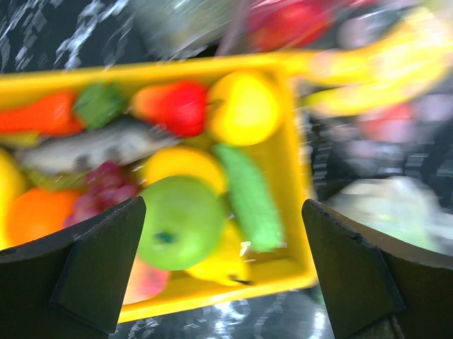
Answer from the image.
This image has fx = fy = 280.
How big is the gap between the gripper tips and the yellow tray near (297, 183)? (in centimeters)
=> 15.8 cm.
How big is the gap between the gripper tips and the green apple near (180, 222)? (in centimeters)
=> 6.8 cm.
